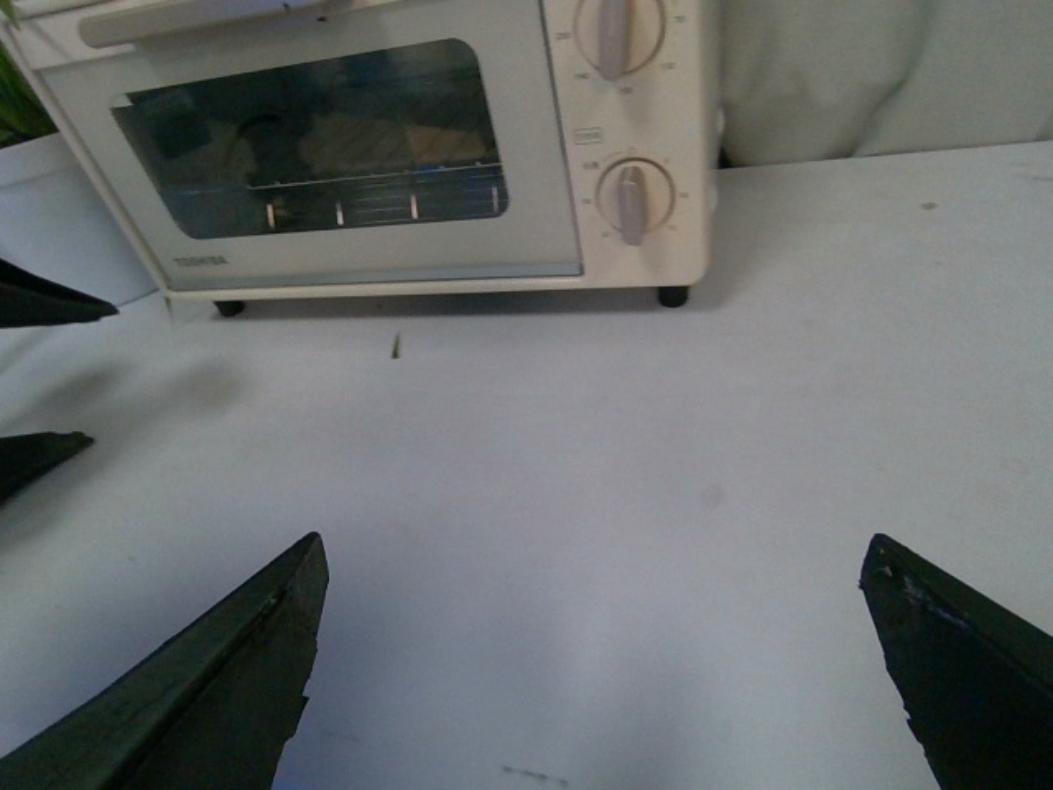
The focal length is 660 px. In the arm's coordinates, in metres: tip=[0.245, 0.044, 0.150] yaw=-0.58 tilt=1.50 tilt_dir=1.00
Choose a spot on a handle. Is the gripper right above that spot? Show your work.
Handle: at (129, 25)
Going straight down, the gripper lands: below the image
Error right in the image ≈ -0.184 m
Error up in the image ≈ 0.280 m
Image right, in the arm's axes = (cos(yaw), sin(yaw)) = (cos(-0.58), sin(-0.58)) = (0.836, -0.548)
Image up, in the arm's axes = (-sin(yaw), cos(yaw)) = (0.548, 0.836)
Move = error right · image right + error up · image up = -0.184 · (0.836, -0.548) + 0.280 · (0.548, 0.836) = (0.000, 0.335) m
New position = tip + move = (0.245, 0.044) + (0.000, 0.335) = (0.245, 0.379) m
Length of the move = √(0.000² + 0.335²) = 0.335 m
Lined up (within 0.02 m)? 0.335 ≥ 0.02, so no
